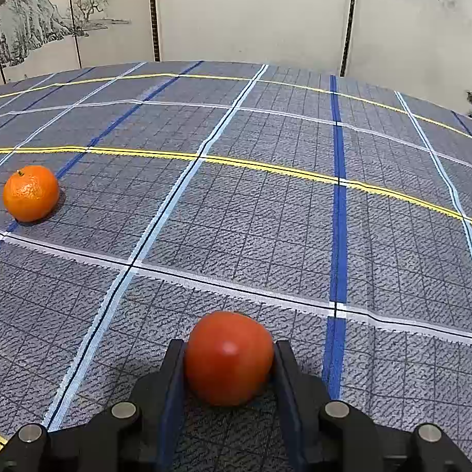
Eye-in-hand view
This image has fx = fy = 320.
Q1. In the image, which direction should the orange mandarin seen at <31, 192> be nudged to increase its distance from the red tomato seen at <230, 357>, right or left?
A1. left

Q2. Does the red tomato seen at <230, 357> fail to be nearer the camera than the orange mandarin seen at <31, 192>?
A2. no

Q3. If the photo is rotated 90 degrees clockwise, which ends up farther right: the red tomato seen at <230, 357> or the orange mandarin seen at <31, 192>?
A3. the orange mandarin

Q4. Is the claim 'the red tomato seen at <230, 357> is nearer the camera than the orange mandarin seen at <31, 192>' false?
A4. no

